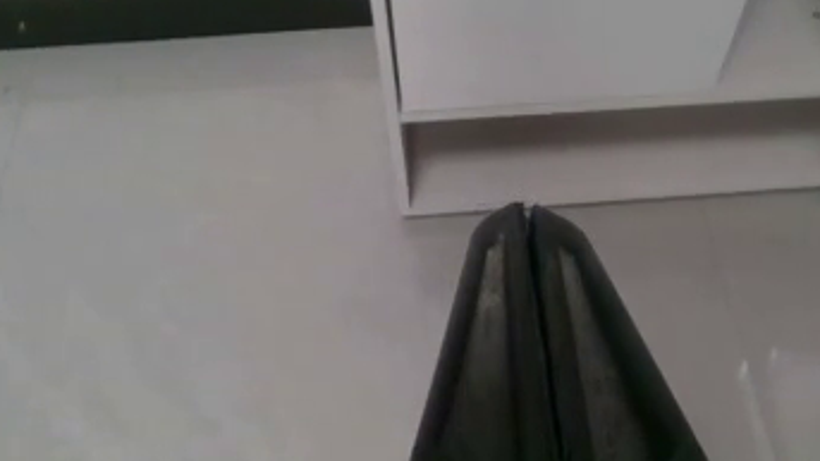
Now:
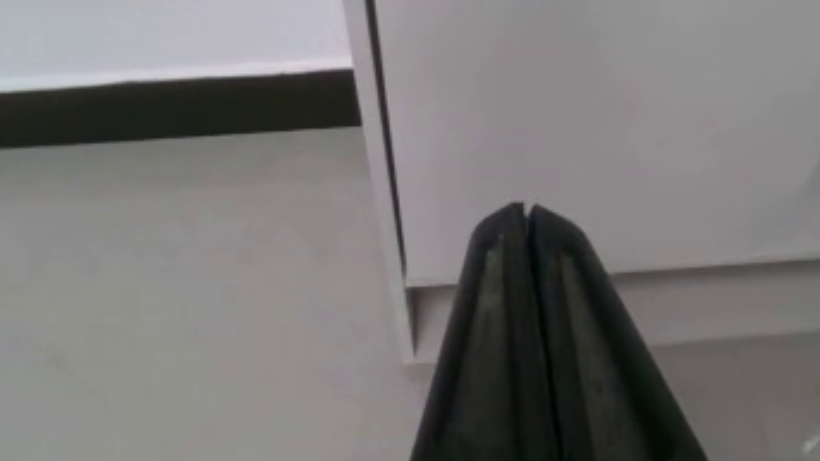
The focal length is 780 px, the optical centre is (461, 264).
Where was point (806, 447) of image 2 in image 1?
[762, 283]
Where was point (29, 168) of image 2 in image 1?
[64, 63]
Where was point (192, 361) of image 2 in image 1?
[216, 218]
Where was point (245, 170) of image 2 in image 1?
[259, 62]
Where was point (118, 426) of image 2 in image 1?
[152, 271]
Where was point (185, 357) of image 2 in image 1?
[210, 215]
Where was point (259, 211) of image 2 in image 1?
[272, 95]
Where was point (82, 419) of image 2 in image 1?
[120, 266]
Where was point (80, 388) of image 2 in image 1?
[117, 241]
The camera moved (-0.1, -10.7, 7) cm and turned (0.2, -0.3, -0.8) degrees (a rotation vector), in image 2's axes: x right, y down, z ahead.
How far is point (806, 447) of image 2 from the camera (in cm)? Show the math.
Same point in image 1: (762, 283)
Lens distortion: small
Corrected for the turn = (762, 283) rotated by (-0.2, 0.3, 0.8) degrees = (766, 290)
Shift in y = 290 - 447 = -157 px
Pixels from centre = 290 - 264 = 26 px
Depth = (focal length * move down - pixels from centre * move ahead) / shift = (780 * (-10.7) - 26 * 7) / (-157) = (-8346 - 182) / (-157) = -8528 / (-157) = 54.3 cm
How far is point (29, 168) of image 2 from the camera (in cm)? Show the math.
Same point in image 1: (64, 63)
Lens distortion: small
Corrected for the turn = (64, 63) rotated by (-0.2, 0.3, 0.8) degrees = (72, 61)
Shift in y = 61 - 168 = -107 px
Pixels from centre = 61 - 264 = -203 px
Depth = (focal length * move down - pixels from centre * move ahead) / shift = (780 * (-10.7) - (-203) * 7) / (-107) = (-8346 - (-1421)) / (-107) = -6925 / (-107) = 64.7 cm
